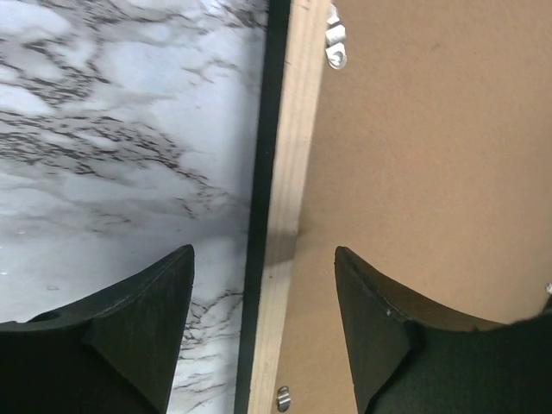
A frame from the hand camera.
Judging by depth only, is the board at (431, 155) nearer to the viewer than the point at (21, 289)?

no

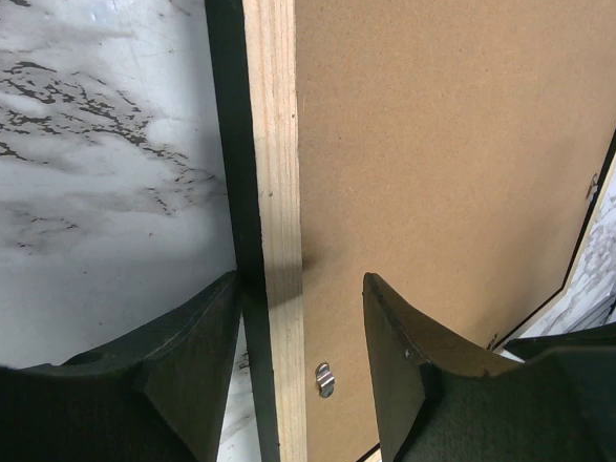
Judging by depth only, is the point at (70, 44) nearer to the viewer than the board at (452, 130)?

yes

